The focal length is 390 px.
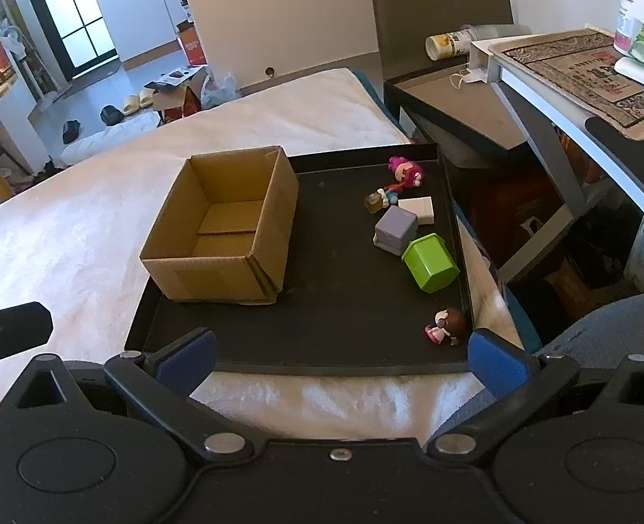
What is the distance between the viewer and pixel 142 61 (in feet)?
8.034

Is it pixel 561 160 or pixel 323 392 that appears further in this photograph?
pixel 561 160

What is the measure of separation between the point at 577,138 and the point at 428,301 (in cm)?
24.8

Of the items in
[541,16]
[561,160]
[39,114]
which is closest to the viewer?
[561,160]

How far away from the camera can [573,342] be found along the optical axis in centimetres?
20.9

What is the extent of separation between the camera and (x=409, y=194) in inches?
21.57

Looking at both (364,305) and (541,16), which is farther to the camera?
(541,16)

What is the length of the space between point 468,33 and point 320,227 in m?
0.651

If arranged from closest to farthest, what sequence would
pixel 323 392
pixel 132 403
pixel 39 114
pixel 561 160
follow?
pixel 132 403 < pixel 323 392 < pixel 561 160 < pixel 39 114

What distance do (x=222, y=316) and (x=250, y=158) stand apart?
22.3cm

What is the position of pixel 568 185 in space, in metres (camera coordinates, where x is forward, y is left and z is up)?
(0.569, -0.423, 0.125)

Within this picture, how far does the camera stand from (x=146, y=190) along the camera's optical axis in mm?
695

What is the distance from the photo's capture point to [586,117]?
266 millimetres

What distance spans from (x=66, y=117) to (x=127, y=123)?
3.014ft

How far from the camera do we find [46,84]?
2.515 m

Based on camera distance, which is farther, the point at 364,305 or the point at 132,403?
the point at 364,305

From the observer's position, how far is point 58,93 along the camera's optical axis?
2.581 meters

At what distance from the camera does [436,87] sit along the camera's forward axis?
2.488 feet

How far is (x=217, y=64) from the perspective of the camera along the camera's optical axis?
1.582 metres

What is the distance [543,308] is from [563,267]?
0.482 ft

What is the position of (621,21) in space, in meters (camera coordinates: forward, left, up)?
(0.304, -0.363, 0.287)

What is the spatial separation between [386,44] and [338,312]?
694 millimetres

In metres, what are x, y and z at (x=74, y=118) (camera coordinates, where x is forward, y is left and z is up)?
(2.169, 1.713, 0.946)
